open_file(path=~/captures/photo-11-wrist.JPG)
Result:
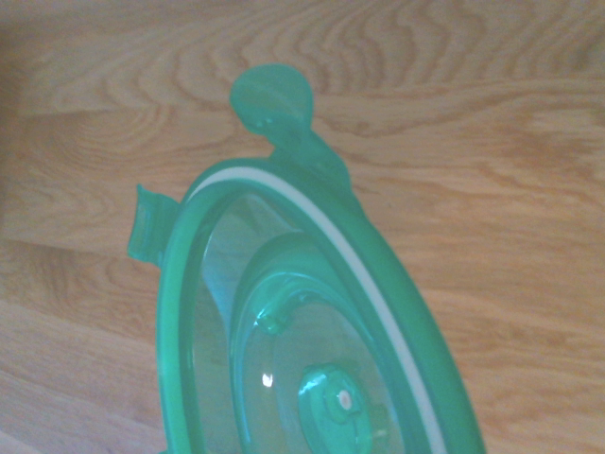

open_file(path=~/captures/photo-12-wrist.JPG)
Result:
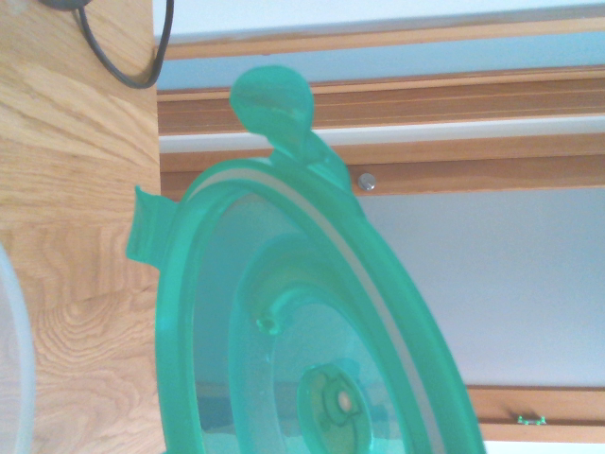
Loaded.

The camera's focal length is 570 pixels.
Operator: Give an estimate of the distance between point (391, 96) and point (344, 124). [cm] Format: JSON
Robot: {"value_cm": 18.8}
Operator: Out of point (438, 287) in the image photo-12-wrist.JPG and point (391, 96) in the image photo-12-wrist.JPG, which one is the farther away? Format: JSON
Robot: {"value": "point (438, 287) in the image photo-12-wrist.JPG"}
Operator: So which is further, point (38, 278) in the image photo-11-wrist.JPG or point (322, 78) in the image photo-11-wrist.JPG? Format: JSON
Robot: {"value": "point (38, 278) in the image photo-11-wrist.JPG"}
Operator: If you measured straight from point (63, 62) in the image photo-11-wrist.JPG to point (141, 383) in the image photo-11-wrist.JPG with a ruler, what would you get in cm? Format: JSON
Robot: {"value_cm": 23.7}
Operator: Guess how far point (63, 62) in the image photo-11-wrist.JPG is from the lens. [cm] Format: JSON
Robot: {"value_cm": 41.9}
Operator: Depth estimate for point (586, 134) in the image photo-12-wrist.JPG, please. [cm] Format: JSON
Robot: {"value_cm": 213.3}
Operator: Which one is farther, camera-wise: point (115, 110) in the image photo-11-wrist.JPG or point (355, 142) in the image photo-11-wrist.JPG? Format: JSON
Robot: {"value": "point (115, 110) in the image photo-11-wrist.JPG"}
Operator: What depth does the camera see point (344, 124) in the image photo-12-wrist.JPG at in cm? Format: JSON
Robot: {"value_cm": 203.5}
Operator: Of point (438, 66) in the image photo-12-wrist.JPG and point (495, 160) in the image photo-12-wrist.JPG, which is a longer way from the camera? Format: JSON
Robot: {"value": "point (495, 160) in the image photo-12-wrist.JPG"}
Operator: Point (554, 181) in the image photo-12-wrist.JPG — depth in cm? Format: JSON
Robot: {"value_cm": 219.4}
